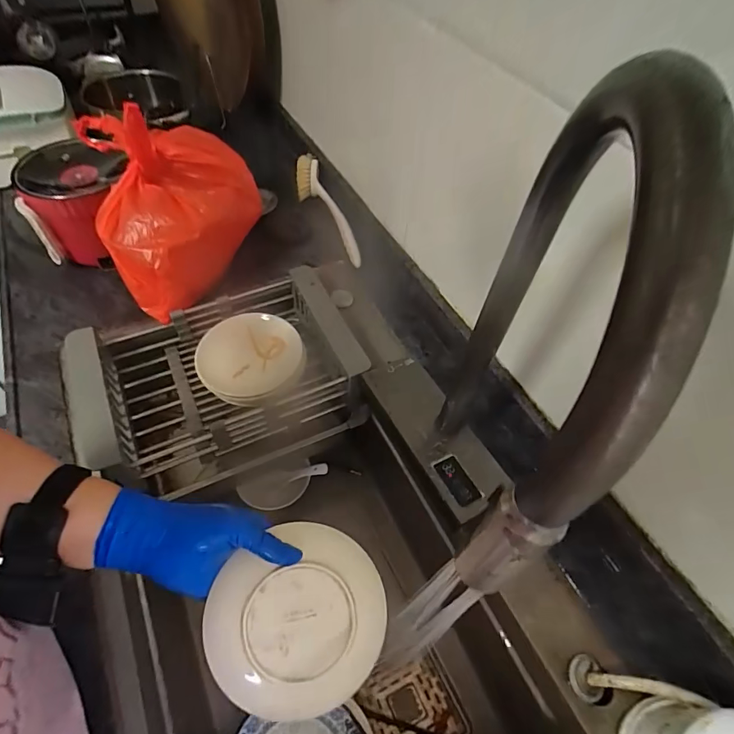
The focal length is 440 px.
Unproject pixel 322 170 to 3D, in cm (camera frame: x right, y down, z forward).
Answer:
(-8.8, -37.5, 86.5)

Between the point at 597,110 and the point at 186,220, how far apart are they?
0.519 m

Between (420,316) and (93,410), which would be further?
(420,316)

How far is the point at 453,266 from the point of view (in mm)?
1488

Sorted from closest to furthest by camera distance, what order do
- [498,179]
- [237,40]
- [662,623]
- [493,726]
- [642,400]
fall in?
[642,400]
[662,623]
[493,726]
[237,40]
[498,179]

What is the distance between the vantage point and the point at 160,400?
63.8cm

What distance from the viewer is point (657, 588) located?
437 millimetres

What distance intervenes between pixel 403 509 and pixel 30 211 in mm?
891

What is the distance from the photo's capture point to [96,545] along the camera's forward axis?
319mm

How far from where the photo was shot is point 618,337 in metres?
0.152

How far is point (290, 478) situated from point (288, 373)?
18.2 cm

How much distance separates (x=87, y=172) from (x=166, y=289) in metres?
0.249

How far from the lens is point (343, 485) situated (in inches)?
28.77

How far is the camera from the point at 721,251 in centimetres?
13.9

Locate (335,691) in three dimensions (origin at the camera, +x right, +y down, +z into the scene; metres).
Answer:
(-0.025, 0.261, 0.335)

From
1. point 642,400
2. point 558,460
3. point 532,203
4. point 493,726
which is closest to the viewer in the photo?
point 642,400

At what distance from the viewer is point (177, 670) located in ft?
1.656

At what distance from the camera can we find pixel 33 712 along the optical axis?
0.272 m

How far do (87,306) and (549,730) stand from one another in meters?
0.856

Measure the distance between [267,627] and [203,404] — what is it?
37.1 cm

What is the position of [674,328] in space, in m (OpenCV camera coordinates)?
(0.097, -0.012, 0.143)

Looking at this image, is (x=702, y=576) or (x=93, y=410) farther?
(x=93, y=410)

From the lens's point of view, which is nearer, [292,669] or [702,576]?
[292,669]
